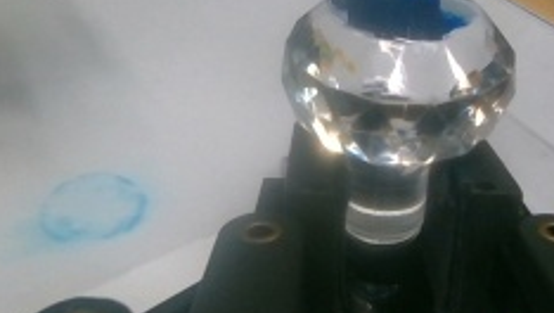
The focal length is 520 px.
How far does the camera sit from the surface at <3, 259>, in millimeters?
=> 244
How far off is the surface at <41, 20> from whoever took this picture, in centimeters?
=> 39.1
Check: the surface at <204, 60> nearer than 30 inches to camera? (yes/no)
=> Yes
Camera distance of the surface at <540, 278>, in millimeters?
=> 62
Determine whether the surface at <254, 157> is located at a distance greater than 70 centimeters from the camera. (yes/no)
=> No
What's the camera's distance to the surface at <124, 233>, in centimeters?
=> 25.5
